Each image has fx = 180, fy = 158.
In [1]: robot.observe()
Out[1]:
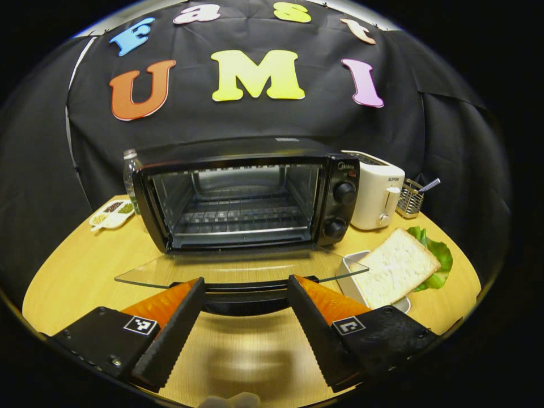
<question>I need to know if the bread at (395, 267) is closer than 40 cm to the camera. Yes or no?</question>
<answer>yes</answer>
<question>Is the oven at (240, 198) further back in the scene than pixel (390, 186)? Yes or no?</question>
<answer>yes</answer>
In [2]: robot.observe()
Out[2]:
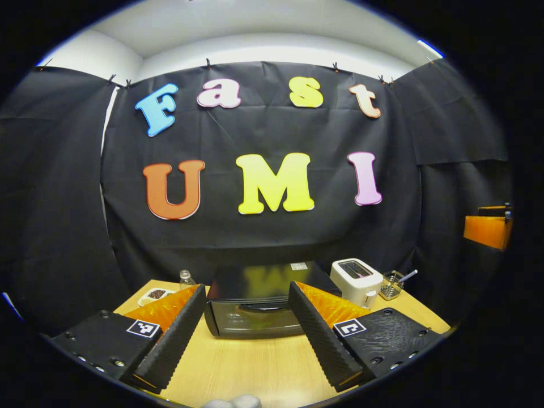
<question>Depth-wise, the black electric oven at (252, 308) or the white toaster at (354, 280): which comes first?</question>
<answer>the black electric oven</answer>
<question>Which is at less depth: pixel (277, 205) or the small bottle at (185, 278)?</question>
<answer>the small bottle at (185, 278)</answer>
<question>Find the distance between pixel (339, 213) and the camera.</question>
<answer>78.6 cm</answer>
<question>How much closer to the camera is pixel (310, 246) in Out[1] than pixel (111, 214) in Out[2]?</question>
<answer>31.4 cm</answer>
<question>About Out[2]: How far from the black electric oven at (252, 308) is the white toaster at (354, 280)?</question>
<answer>30.0 cm</answer>
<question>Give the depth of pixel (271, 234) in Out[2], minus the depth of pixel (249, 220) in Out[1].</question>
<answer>42.1 cm</answer>
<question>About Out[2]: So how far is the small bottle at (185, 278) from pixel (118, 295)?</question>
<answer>63.1 cm</answer>
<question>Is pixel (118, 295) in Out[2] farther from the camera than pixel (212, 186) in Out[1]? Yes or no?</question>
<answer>yes</answer>
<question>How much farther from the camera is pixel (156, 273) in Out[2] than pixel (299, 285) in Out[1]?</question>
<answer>56.2 cm</answer>
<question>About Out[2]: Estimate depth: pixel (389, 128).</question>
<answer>73.4 cm</answer>
